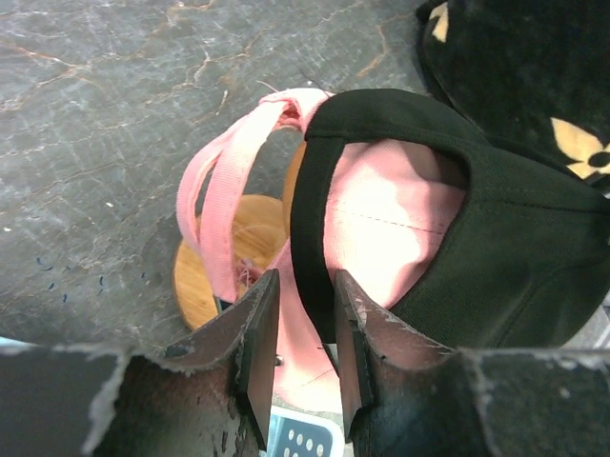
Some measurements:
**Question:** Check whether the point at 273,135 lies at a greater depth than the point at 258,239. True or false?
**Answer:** true

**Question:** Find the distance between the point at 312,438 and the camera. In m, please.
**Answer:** 0.296 m

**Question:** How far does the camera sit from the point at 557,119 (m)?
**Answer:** 0.449 m

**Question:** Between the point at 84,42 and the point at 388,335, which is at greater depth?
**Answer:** the point at 84,42

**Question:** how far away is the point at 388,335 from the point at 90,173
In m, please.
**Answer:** 0.321 m

